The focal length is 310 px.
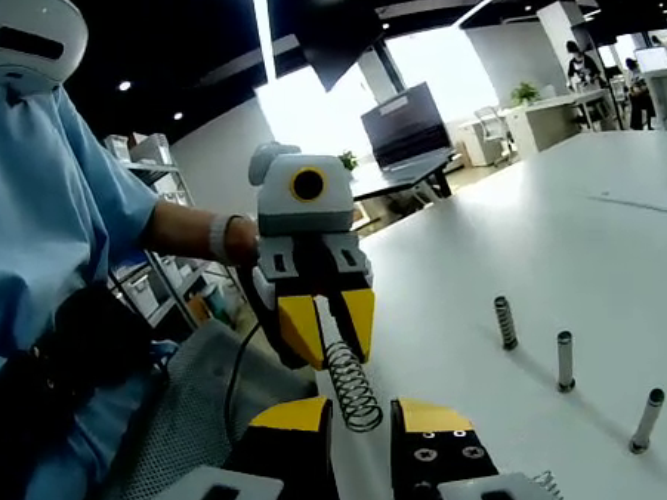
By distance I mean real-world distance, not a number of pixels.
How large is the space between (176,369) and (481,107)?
4.680m

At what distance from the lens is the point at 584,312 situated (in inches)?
9.60

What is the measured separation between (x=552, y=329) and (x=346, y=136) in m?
4.033

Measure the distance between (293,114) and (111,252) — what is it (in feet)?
13.212

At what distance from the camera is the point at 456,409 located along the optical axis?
0.238 metres

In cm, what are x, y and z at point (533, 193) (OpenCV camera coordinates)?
(45.4, -13.2, 60.3)

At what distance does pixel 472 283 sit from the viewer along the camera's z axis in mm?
413

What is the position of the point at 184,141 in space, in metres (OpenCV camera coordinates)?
(-2.155, -1.545, 3.933)

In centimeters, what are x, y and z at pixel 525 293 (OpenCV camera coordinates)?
(23.5, 5.4, 33.0)

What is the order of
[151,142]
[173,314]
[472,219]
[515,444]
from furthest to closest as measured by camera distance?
[151,142]
[173,314]
[472,219]
[515,444]

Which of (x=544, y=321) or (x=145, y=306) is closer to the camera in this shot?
(x=544, y=321)

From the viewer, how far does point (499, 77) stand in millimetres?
3564

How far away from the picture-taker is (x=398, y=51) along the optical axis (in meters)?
3.639

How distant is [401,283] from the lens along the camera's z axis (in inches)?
20.52

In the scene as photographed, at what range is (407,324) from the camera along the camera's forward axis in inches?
15.83

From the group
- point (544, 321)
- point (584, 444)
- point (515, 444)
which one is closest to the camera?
point (584, 444)

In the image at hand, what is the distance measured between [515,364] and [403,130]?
922 millimetres

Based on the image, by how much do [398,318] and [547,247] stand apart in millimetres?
250

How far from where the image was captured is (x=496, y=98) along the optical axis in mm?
3697

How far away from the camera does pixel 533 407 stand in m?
0.193

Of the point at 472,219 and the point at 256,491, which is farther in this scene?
the point at 472,219

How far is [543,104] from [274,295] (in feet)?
11.988

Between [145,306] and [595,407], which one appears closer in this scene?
[595,407]
